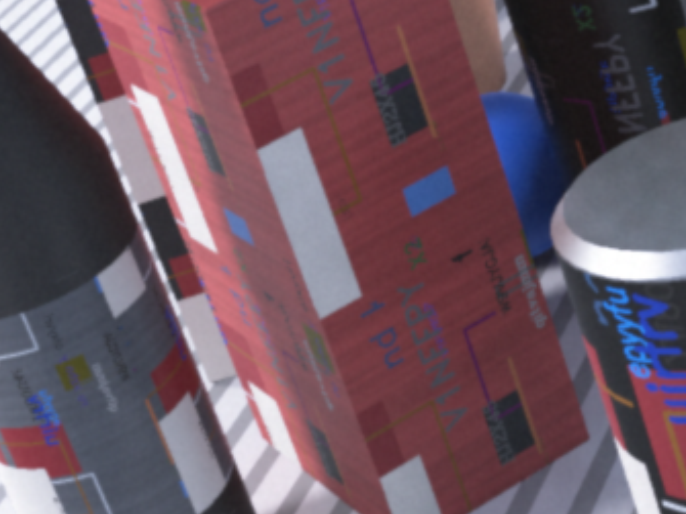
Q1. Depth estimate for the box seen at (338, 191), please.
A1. Its depth is about 56.1cm.

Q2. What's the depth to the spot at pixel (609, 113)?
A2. I'd estimate 62.9cm.

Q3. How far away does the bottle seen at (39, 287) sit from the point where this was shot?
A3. It's 53.6cm away.

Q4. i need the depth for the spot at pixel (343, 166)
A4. Approximately 55.9cm.

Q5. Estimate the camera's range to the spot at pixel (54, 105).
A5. I'd say 54.0cm.

